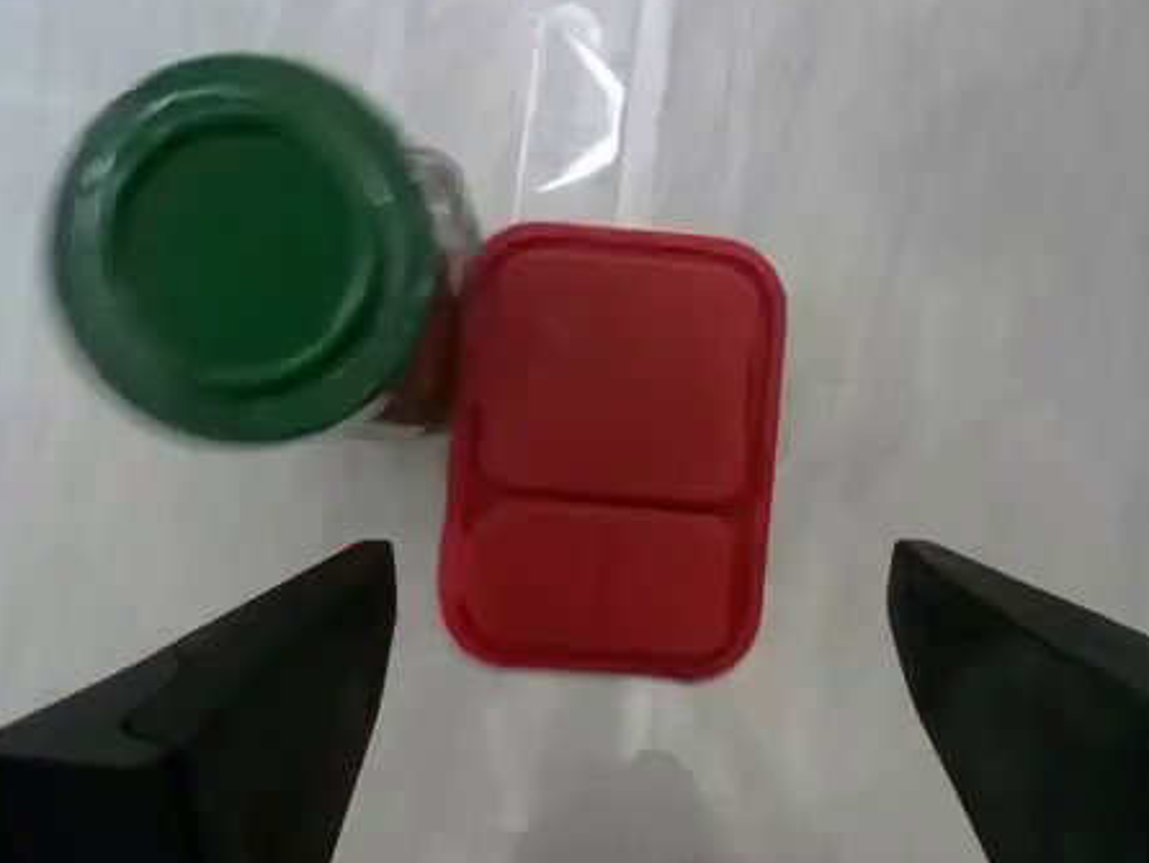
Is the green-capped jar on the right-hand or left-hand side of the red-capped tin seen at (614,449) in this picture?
left
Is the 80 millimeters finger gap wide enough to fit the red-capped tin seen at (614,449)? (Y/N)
Y
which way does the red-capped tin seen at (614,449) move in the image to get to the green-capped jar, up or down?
up
